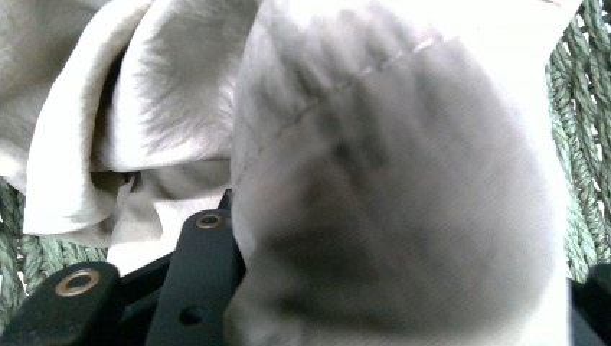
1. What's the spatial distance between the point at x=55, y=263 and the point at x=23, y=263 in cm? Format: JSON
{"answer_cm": 1.2}
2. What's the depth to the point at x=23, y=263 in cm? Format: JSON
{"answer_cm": 12.6}
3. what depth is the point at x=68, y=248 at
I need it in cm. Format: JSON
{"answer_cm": 12.2}
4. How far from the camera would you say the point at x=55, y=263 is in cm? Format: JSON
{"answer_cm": 12.7}
